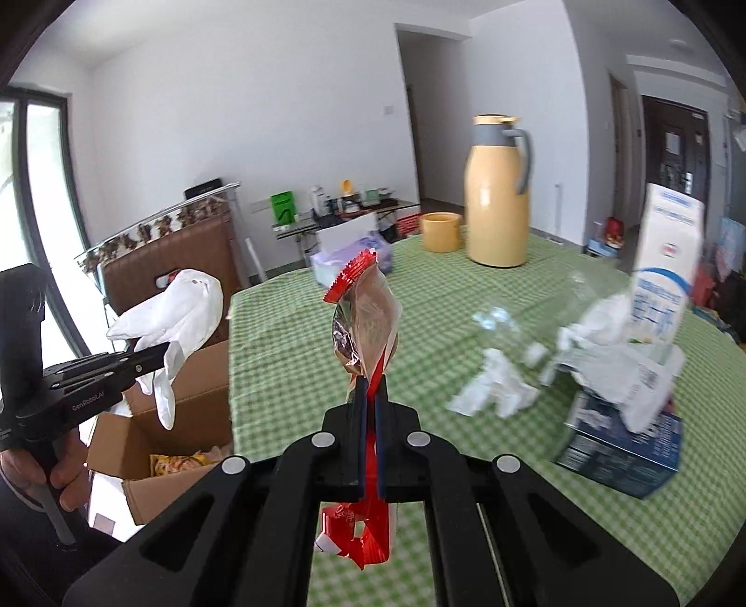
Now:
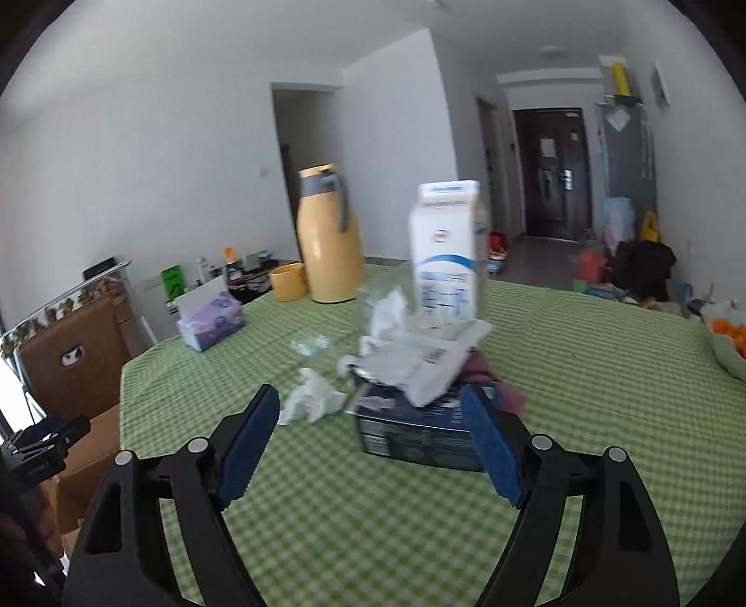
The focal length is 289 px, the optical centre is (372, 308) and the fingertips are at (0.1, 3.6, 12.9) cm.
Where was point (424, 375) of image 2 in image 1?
[642, 399]
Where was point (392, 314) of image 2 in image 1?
[609, 317]
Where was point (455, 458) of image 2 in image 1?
[633, 484]
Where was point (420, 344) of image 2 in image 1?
[635, 361]
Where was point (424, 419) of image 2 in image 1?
[633, 446]
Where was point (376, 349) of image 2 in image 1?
[581, 350]
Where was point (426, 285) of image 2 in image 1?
[641, 294]
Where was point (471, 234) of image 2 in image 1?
[695, 258]
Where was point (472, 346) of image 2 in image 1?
[676, 376]
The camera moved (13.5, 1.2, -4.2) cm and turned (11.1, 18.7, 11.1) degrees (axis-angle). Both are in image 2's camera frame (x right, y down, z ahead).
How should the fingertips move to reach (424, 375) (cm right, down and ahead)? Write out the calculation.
In image 1: (642, 399)
Lens distortion: too large to triangulate
Depth by eye ≈ 24.6 cm
Right of the camera ≈ 4.6 cm
Down from the camera ≈ 5.9 cm
Offset = (right, down, depth) - fingertips = (4.6, 5.9, 24.6) - (0.1, 3.6, 12.9) = (4.5, 2.3, 11.7) cm
Between the fingers? no
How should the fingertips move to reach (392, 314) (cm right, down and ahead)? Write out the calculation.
In image 1: (609, 317)
Lens distortion: too large to triangulate
Depth by eye ≈ 31.7 cm
Right of the camera = (x - centre x) * depth / focal length = (392 - 372) * 31.7 / 289 = 2.2 cm
Down from the camera = (y - centre y) * depth / focal length = (314 - 308) * 31.7 / 289 = 0.7 cm
Offset = (right, down, depth) - fingertips = (2.2, 0.7, 31.7) - (0.1, 3.6, 12.9) = (2.1, -2.9, 18.8) cm
Between the fingers? no
